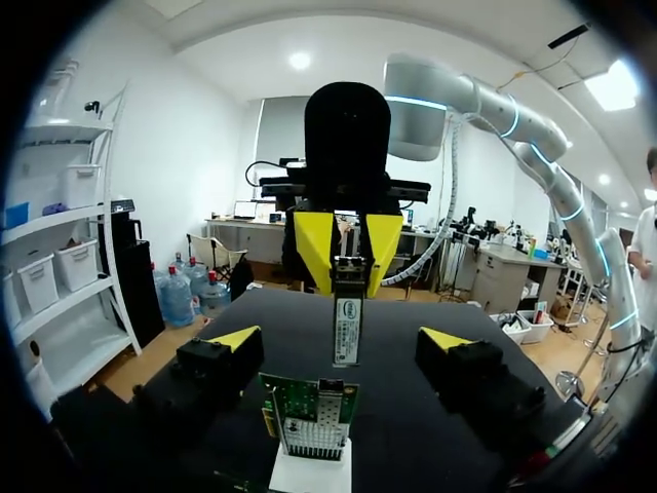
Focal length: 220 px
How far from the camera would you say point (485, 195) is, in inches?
100.0 inches from the camera.

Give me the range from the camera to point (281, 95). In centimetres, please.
Looks like 245.6 centimetres.

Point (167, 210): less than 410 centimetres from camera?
yes

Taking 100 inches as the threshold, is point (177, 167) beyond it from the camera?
no

